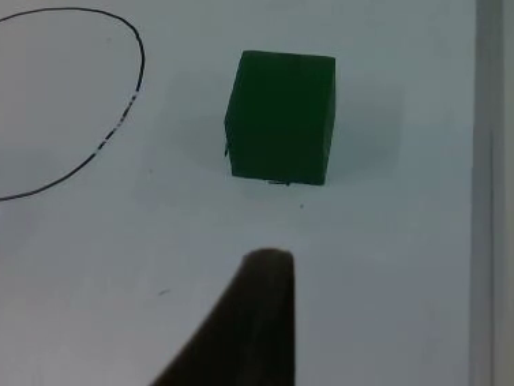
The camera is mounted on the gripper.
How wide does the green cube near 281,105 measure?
Probably around 5.1 cm.
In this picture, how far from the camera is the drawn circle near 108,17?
51.9 cm from the camera.
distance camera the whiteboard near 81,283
Close to 39.6 cm.
